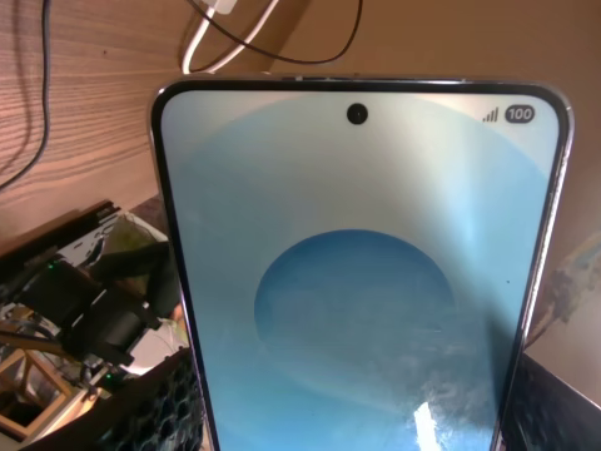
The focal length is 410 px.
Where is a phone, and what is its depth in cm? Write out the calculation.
Position in the image: (361, 192)
Endpoints: (178, 264), (541, 264)
Size in pixels = 541 - 178 = 363 px
Real size: about 6.9 cm
Distance from the camera = focal length * real size / size in pixels = 410 * 6.9 / 363 = 7.8 cm
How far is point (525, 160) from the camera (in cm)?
6.9
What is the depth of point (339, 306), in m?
0.082
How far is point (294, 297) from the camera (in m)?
0.081
